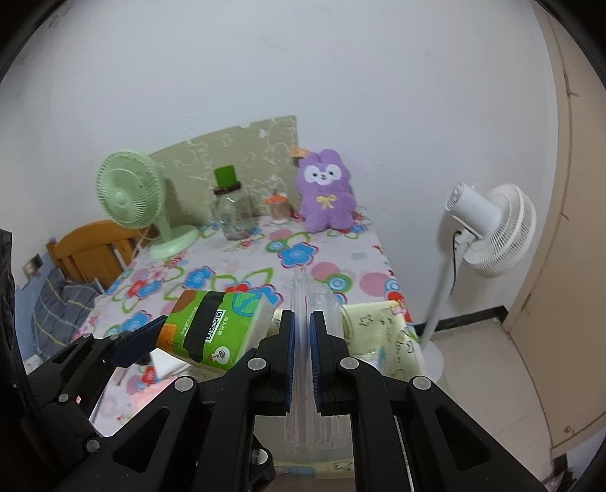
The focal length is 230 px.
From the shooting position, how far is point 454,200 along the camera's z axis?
518 mm

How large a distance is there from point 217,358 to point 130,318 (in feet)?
1.392

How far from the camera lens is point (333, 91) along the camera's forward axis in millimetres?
495

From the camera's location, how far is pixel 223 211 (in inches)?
21.64

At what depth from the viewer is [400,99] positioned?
0.487 m

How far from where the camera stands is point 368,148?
0.579 m

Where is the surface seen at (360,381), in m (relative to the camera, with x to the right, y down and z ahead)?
(0.019, 0.040, 0.068)

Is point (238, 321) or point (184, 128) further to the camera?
point (184, 128)

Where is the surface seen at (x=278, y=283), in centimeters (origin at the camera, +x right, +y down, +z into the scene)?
(-4.0, 4.4, 42.2)

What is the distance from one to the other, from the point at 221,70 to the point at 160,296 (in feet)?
1.985

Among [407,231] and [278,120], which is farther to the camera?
[407,231]

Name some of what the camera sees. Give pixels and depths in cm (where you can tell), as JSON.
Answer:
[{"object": "white floor fan", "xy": [489, 227], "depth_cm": 47.3}, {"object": "box", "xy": [383, 333], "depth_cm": 22.8}, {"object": "clear plastic packet", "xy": [303, 299]}, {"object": "wooden chair", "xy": [91, 250]}]

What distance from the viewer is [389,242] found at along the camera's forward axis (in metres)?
0.741

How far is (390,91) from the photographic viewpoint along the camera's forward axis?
0.477 m

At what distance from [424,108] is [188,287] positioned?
76.4 cm

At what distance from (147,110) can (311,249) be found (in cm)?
67.1

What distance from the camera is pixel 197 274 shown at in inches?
19.20

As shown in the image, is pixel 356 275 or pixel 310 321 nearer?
pixel 310 321
